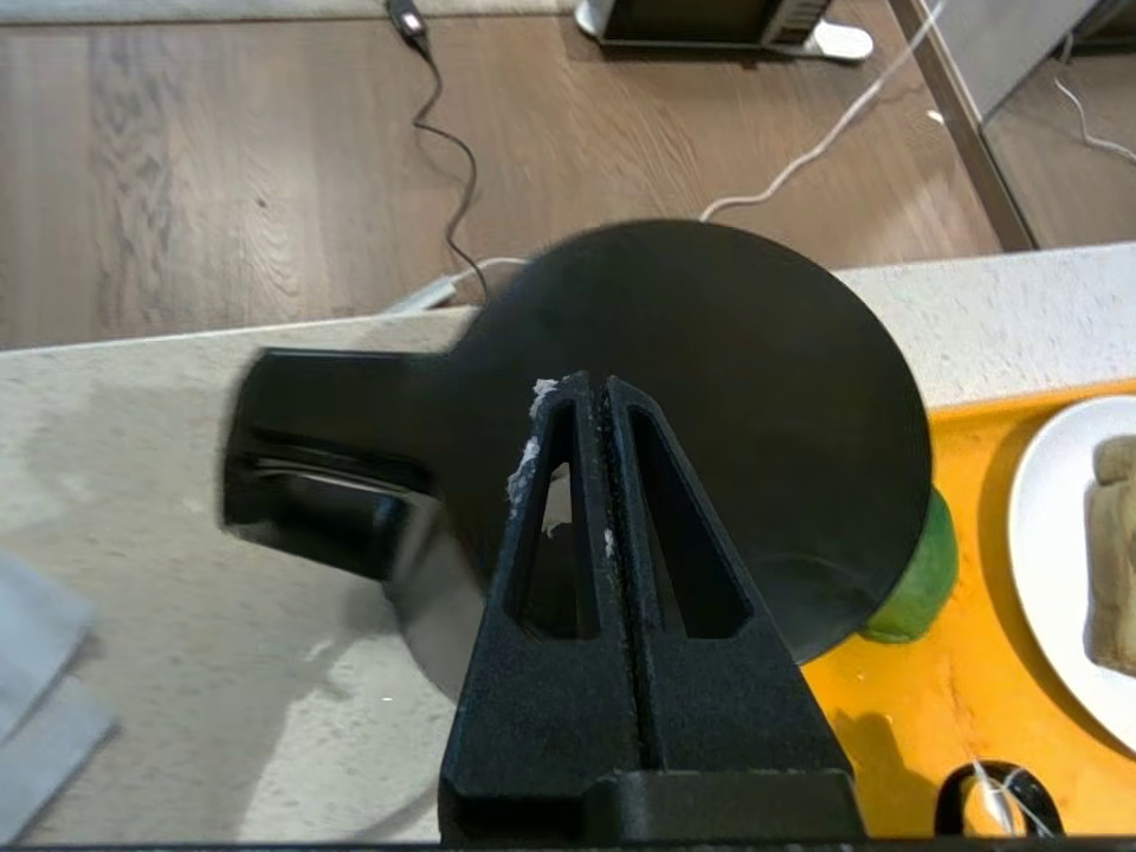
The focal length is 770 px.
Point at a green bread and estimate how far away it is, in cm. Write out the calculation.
Pixel: (905, 617)
Edge pixels: (891, 643), (951, 521)
Size in pixels = √((951 − 891)² + (643 − 521)²) = 136 px
Actual size ≈ 6.2 cm
Distance from the camera = focal length × actual size ÷ size in pixels = 770 × 6.2 ÷ 136 = 35.1 cm
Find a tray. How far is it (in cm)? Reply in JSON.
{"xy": [942, 699], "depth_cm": 37.2}
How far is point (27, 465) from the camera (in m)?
0.343
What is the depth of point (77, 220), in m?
1.302
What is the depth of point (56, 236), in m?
1.287
